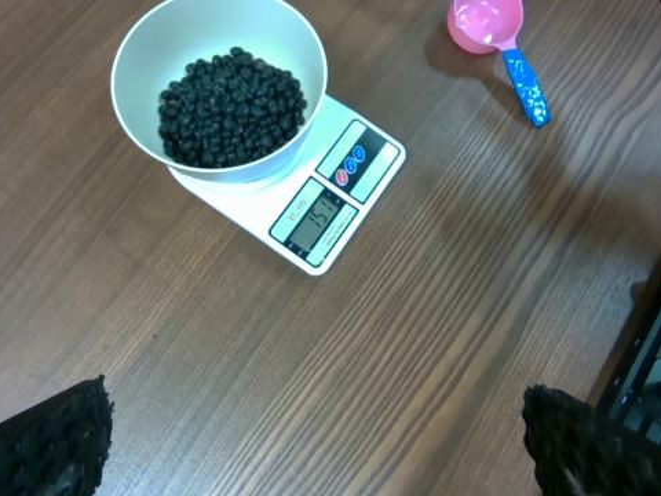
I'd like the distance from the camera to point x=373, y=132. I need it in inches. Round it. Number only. 17
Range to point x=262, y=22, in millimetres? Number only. 389
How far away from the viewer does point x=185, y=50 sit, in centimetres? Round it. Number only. 40
